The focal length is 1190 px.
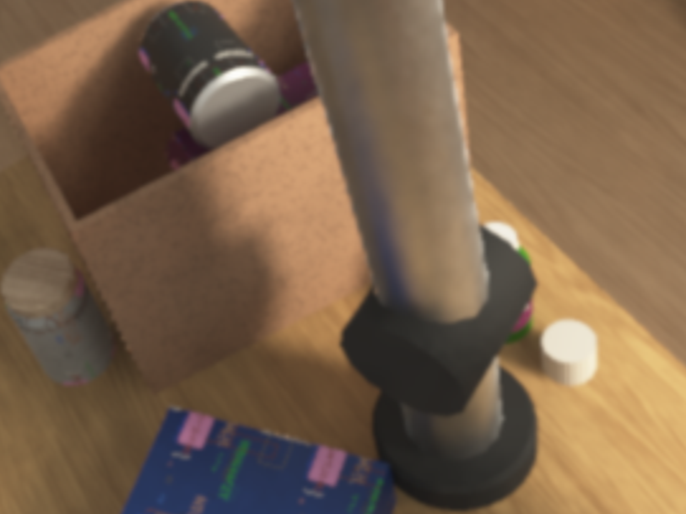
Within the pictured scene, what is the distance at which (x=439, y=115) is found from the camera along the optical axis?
616mm

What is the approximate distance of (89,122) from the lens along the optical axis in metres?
1.00

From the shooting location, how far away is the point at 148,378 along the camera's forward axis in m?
0.95

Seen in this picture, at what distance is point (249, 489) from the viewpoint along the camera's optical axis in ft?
2.78

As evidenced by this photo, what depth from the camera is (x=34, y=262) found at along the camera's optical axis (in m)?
0.92

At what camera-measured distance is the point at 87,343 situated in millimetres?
950

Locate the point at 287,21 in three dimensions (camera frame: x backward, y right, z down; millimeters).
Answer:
(-1035, -49, -202)

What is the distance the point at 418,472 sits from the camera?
86.8 cm

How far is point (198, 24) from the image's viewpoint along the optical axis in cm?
91.1

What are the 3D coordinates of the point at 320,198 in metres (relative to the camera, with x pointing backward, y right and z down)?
(-0.906, -0.019, -0.043)

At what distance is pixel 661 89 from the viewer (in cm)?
218.6

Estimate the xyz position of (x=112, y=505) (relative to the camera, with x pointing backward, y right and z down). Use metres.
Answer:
(-0.917, -0.178, 0.194)
